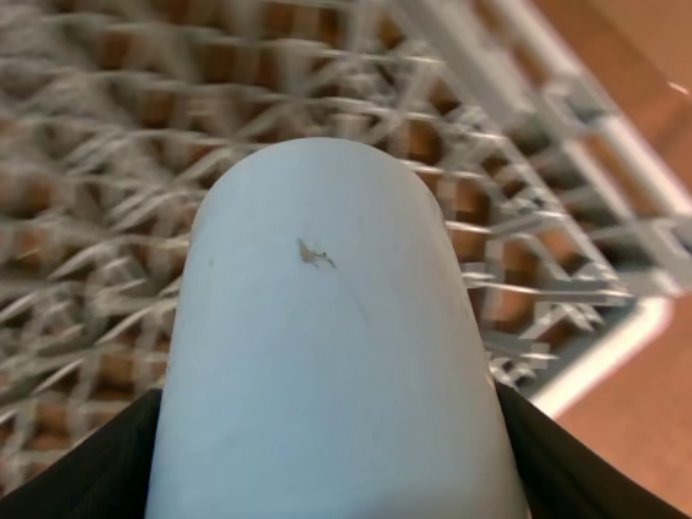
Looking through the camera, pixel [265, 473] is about 6.2 cm away.
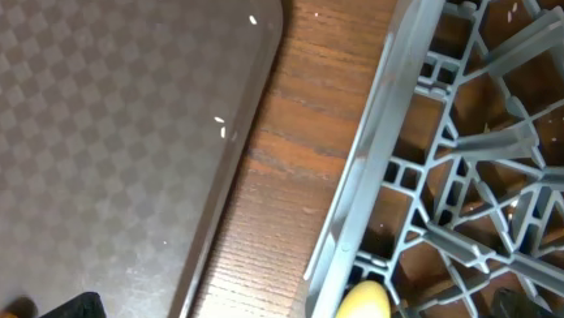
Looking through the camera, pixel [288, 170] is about 27.7 cm away.
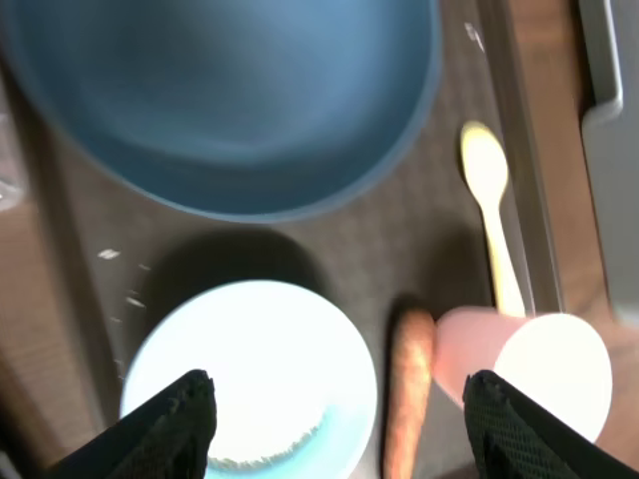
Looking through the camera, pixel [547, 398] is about 21.9 cm away.
